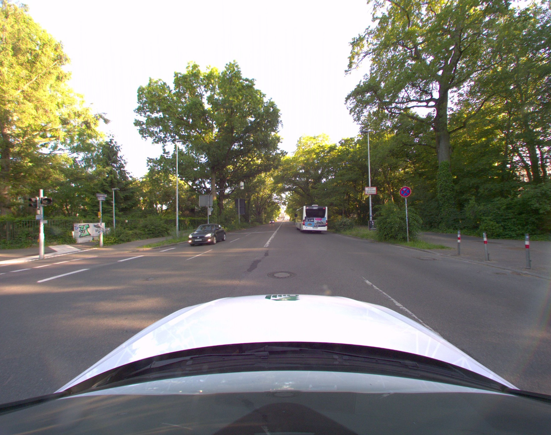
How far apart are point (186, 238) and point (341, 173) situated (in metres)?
21.1

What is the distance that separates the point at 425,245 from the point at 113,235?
64.9 ft

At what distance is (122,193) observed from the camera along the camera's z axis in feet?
76.2

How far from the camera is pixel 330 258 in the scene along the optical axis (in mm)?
7885

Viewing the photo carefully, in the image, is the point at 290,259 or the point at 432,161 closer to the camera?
the point at 290,259

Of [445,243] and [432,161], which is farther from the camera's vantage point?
[432,161]

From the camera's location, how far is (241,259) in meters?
7.98

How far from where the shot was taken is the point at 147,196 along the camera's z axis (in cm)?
3876

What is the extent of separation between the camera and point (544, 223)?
11617 millimetres

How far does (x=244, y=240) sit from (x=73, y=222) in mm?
13301

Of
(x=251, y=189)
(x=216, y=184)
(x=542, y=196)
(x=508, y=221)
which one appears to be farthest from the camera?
(x=251, y=189)

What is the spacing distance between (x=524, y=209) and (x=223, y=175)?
3090 centimetres

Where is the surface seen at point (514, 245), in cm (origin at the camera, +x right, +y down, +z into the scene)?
(1128, 136, 990)

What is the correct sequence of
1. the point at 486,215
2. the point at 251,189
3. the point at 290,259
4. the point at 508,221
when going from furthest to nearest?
the point at 251,189, the point at 486,215, the point at 508,221, the point at 290,259

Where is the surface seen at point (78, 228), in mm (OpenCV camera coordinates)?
(-15235, 910, 15632)

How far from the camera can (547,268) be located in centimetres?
574

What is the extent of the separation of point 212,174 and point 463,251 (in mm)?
24866

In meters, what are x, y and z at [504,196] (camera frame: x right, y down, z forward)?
(17.23, -1.47, 15.74)

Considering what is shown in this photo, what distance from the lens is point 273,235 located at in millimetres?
18734

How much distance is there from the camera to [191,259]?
851cm

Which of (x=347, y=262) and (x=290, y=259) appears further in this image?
(x=290, y=259)

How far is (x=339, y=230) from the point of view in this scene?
71.2 feet

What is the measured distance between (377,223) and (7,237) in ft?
81.9
